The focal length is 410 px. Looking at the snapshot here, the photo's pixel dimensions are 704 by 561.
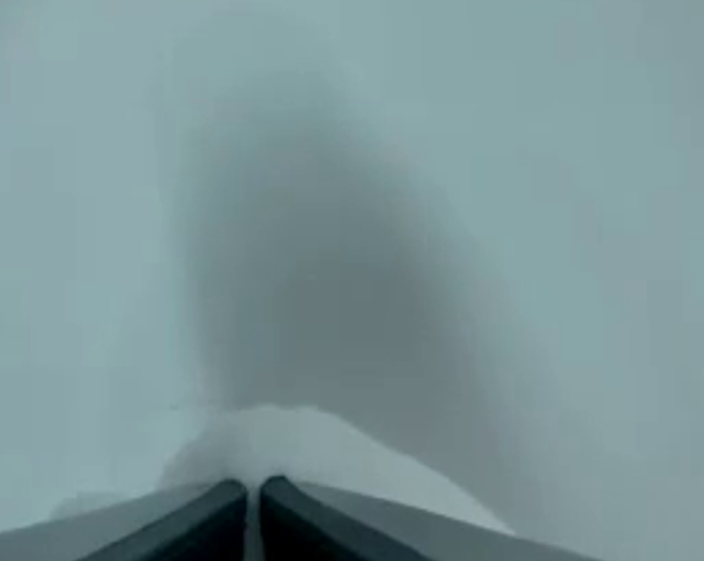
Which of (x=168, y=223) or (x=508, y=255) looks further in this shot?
(x=168, y=223)

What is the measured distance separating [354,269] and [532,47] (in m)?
0.238

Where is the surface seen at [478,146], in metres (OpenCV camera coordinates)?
(0.102, -0.105, 0.326)

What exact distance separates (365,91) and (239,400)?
303 mm

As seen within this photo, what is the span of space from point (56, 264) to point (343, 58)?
442mm

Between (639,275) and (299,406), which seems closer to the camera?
(639,275)

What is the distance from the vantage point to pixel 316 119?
1.217 feet

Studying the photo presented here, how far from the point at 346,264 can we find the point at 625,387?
228 mm

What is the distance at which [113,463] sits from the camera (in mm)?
395

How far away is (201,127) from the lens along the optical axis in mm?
412

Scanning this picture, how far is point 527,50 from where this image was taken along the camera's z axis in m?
0.321

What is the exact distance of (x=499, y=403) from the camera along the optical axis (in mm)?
300

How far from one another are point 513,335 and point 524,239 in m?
0.070

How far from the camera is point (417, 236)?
33.2 cm

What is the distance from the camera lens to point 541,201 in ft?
1.009

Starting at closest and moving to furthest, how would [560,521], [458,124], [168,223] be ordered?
1. [560,521]
2. [458,124]
3. [168,223]

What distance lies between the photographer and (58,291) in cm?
45.5

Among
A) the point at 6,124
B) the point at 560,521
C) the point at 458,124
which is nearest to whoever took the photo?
the point at 560,521

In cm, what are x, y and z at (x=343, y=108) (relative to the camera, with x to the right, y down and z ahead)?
(-0.4, -15.6, 36.4)

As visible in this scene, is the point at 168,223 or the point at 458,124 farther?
the point at 168,223

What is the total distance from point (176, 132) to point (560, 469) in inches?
18.84

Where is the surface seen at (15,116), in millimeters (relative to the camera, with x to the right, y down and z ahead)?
(-582, -301, 553)

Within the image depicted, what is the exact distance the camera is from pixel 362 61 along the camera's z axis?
364 mm
